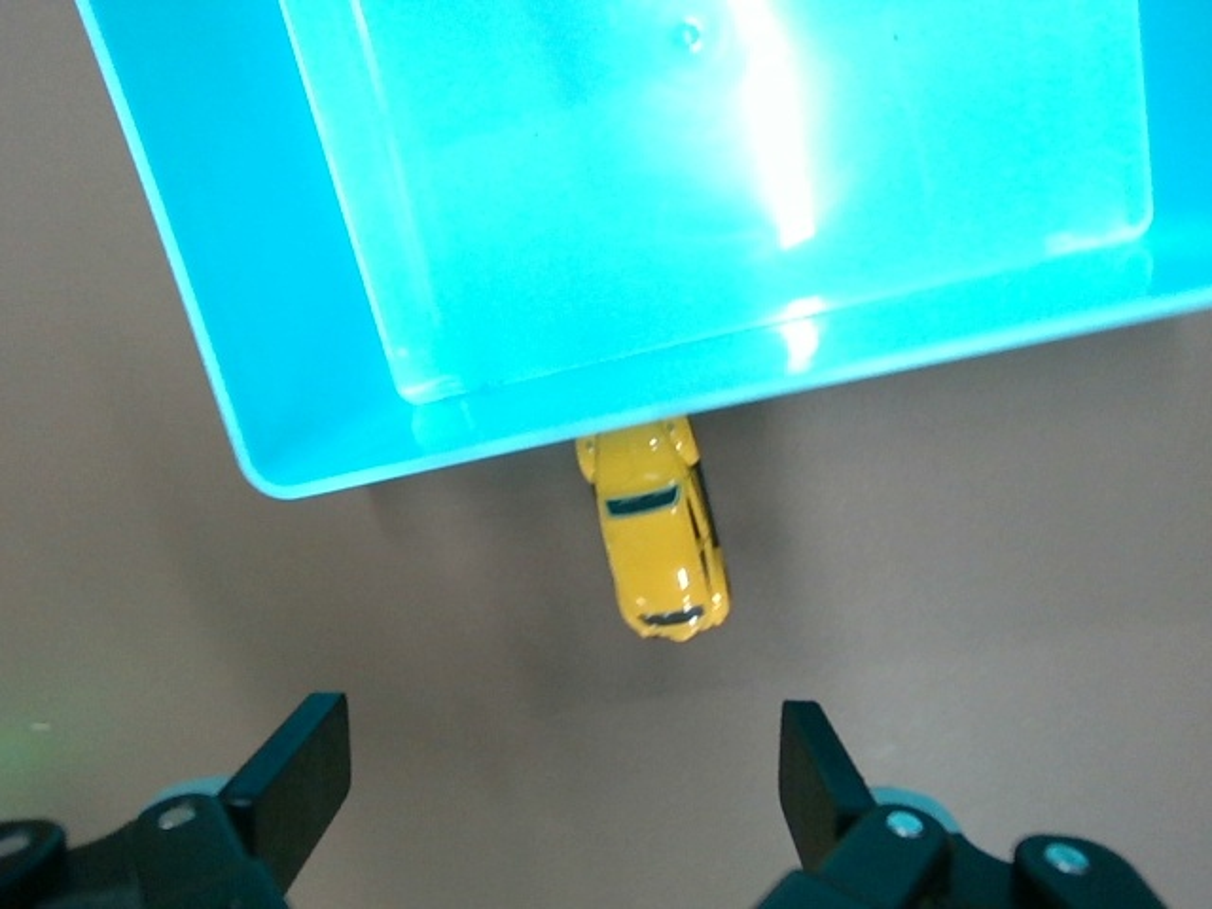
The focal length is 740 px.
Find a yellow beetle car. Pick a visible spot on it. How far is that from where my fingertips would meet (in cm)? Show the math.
Where the fingertips would meet: at (565, 740), depth ~ 16.4 cm
Yellow beetle car: at (654, 533), depth ~ 28.6 cm
Ahead = object depth - fingertip depth = 28.6 - 16.4 = 12.2 cm
Right of the fingertips ~ 2.7 cm
Down from the fingertips ~ -3.5 cm
Total distance = sqrt(ahead**2 + right**2 + down**2) = sqrt(12.2**2 + 2.7**2 + (-3.5)**2) = 13.0 cm
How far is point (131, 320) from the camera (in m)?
0.326
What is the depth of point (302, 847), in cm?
12.8
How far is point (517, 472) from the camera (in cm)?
32.3
